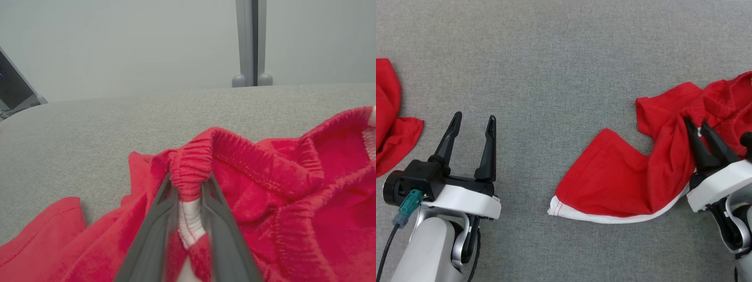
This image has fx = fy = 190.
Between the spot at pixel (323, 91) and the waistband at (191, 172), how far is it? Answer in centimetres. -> 21.5cm
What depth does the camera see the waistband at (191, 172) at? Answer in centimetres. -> 8.6cm
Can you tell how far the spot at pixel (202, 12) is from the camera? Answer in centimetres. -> 50.7cm
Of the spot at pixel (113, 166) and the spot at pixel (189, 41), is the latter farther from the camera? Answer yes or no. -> yes
